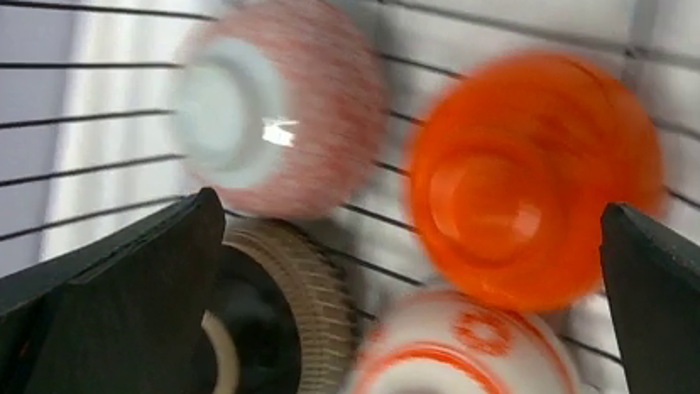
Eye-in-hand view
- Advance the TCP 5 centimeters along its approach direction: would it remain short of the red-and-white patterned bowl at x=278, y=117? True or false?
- true
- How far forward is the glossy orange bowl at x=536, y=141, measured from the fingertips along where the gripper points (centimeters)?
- The glossy orange bowl at x=536, y=141 is 6.7 centimeters ahead.
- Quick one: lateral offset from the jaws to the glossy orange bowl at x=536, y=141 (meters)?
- Roughly 0.041 meters right.
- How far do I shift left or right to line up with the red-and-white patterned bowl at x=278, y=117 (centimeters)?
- Approximately 6.4 centimeters left.
